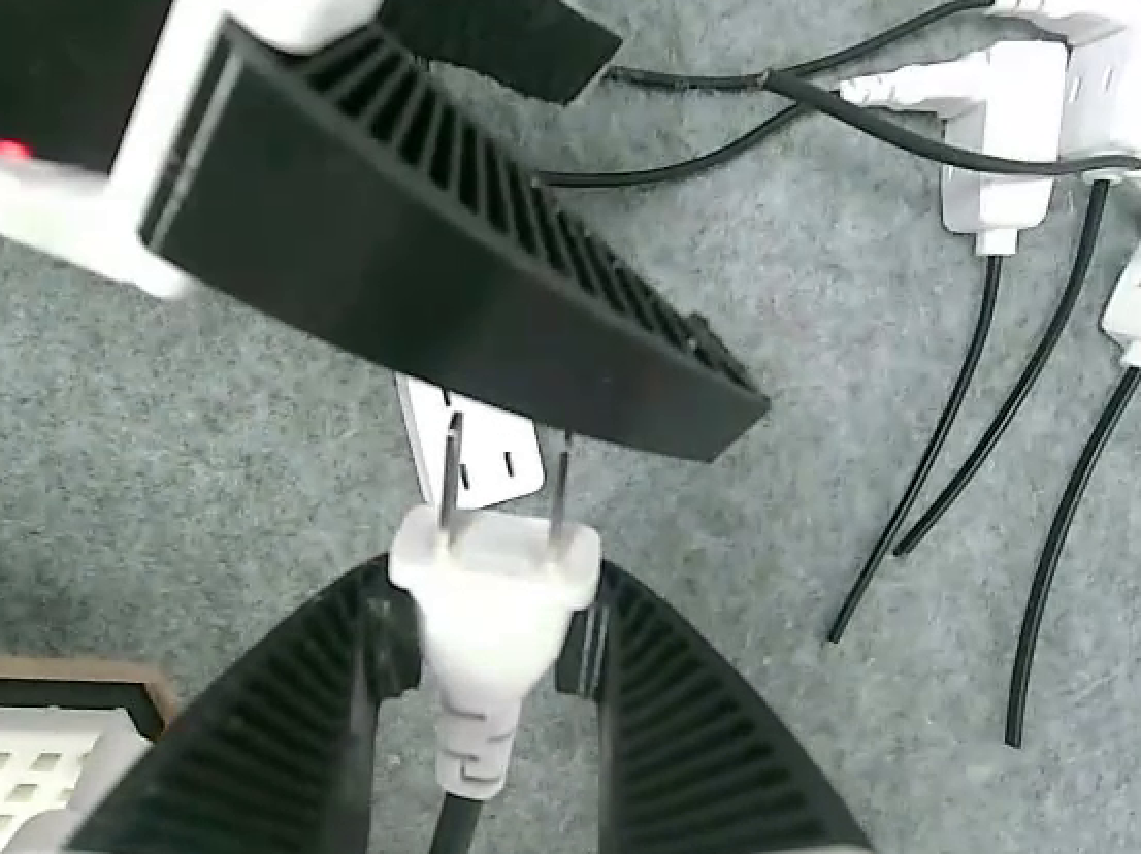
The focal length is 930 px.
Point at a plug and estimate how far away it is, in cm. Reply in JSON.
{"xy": [487, 562], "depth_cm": 11.3}
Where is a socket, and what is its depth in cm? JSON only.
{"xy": [502, 458], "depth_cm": 23.9}
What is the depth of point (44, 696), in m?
0.23
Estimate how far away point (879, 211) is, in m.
0.28
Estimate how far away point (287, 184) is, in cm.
7.8
